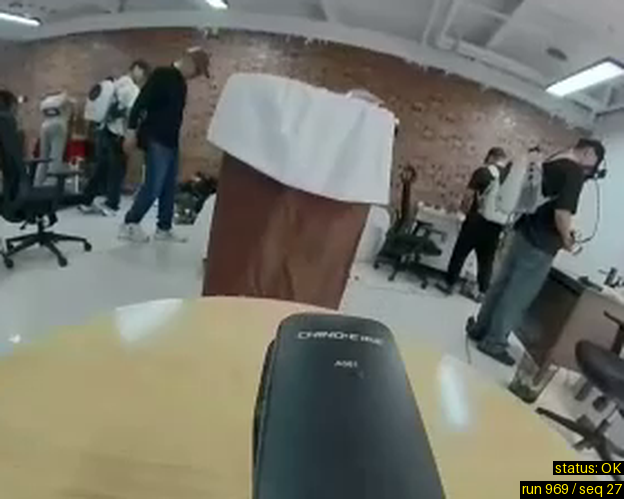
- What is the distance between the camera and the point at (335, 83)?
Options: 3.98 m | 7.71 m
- 3.98 m
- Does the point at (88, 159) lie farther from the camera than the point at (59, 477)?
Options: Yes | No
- Yes
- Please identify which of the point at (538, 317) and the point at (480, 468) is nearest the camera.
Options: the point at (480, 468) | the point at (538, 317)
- the point at (480, 468)
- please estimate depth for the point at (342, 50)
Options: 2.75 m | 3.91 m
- 3.91 m
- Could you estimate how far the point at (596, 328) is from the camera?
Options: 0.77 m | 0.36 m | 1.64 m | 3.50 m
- 1.64 m
